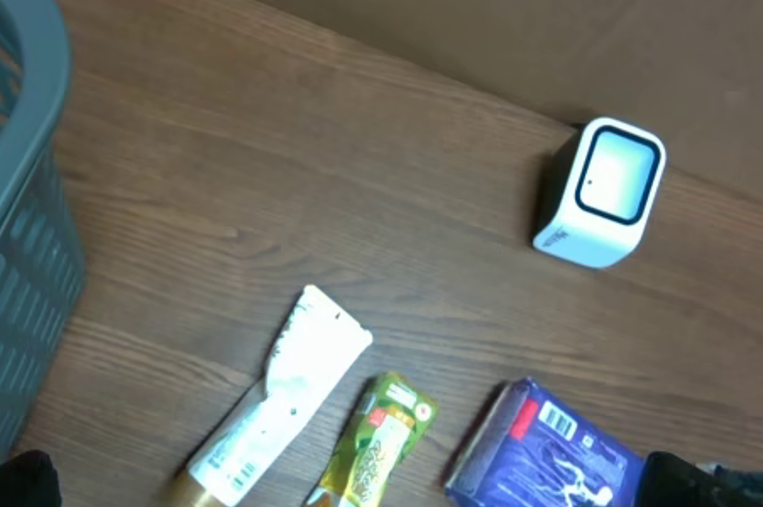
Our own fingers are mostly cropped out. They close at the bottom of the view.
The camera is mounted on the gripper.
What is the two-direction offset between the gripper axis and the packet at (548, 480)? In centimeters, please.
Move 17.2 cm to the right and 26.4 cm down.
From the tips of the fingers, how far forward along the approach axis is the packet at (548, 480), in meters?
Around 0.261 m to go.
